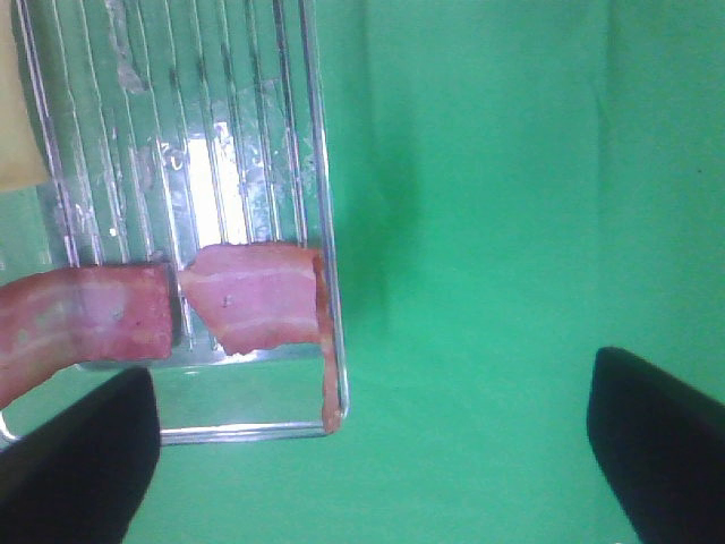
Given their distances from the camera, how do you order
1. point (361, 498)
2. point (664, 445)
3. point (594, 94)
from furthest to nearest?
point (361, 498) → point (594, 94) → point (664, 445)

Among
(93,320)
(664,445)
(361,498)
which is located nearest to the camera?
(664,445)

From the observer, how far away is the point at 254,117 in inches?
9.02

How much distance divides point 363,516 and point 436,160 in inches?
6.81

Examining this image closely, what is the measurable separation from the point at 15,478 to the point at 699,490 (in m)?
0.10

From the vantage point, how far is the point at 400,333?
0.824 feet

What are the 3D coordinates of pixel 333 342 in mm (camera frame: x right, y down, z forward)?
(-11, 34, 209)

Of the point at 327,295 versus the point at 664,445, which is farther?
the point at 327,295

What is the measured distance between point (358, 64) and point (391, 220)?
0.06 meters

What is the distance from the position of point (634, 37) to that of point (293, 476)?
239mm

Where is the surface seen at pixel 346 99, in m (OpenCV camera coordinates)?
(-0.007, -0.061, 0.228)

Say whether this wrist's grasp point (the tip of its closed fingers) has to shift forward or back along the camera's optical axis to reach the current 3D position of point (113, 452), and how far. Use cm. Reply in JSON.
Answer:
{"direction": "back", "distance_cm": 1.9}

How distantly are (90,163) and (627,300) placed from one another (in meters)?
0.23

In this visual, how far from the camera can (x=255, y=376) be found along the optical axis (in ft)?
0.85

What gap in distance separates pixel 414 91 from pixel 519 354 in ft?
0.40

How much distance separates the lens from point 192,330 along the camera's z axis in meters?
0.25

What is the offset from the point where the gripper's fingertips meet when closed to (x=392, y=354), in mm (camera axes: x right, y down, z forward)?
(13, 15, 133)

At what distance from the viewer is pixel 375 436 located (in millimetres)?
264

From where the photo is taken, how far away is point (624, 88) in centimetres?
22.3

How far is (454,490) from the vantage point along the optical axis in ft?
0.88

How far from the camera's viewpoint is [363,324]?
25.1 cm

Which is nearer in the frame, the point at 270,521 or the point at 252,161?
the point at 252,161

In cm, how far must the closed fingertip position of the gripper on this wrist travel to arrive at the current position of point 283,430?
10.0

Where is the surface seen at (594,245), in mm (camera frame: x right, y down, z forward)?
(97, -3, 238)

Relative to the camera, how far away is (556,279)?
0.24 metres

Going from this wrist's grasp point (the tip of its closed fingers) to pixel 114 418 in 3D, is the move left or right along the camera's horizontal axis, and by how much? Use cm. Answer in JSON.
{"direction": "left", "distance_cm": 4.4}

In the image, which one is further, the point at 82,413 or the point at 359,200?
the point at 359,200
